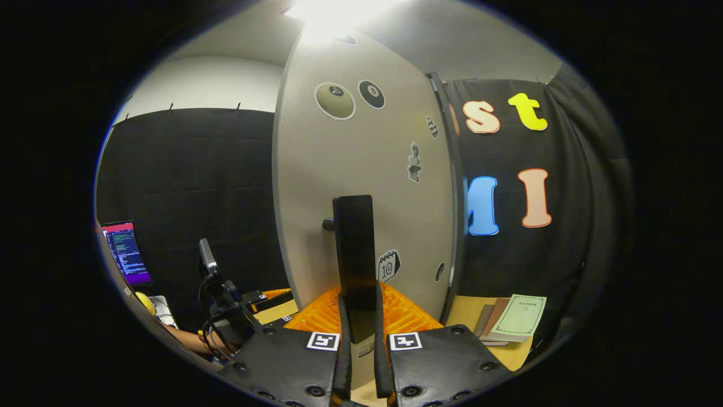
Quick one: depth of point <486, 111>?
54.1 cm.
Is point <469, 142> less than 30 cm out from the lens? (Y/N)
N.
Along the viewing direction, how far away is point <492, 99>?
50.5 cm.
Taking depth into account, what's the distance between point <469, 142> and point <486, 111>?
20.5 cm.
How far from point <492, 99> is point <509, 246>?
72.7 cm.
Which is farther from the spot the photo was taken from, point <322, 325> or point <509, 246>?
Point <509, 246>.
